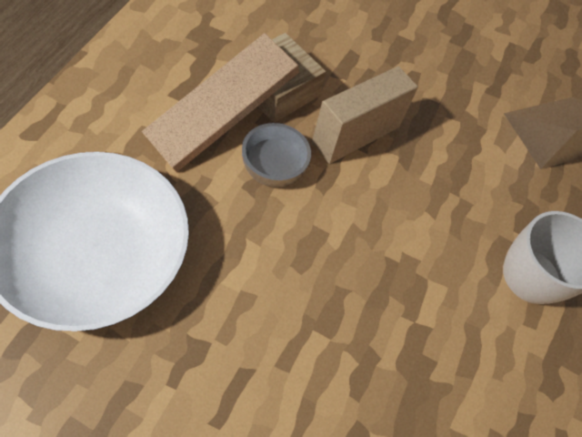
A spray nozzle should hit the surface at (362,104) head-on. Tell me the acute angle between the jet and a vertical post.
Around 0°.
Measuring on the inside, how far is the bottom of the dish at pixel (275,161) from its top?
Around 14 mm.
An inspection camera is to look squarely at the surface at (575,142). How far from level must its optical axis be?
Around 0°.
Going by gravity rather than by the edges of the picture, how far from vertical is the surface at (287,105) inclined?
Around 0°.
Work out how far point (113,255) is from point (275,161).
Around 144 mm.
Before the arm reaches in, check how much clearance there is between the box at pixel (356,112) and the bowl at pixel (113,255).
Around 126 mm.
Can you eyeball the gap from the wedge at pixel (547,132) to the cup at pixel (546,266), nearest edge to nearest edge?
Around 77 mm.
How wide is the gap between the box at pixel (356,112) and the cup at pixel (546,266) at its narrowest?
Around 133 mm.
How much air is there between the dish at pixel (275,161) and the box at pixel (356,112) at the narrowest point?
Around 12 mm.
